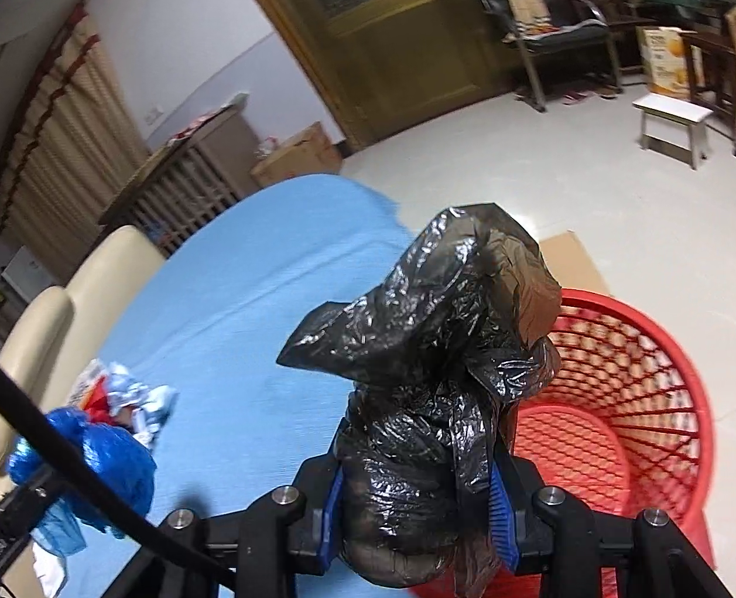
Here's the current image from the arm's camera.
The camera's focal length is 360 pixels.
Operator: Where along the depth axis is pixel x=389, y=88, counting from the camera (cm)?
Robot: 222.8 cm.
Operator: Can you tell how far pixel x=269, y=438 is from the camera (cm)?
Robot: Roughly 22.9 cm.
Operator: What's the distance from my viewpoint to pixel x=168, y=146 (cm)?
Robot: Approximately 189.3 cm.
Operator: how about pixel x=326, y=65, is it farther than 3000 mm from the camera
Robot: No.
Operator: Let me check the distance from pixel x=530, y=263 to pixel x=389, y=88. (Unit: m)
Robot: Just about 2.599 m.
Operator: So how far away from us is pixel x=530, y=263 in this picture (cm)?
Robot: 9.3 cm or so.
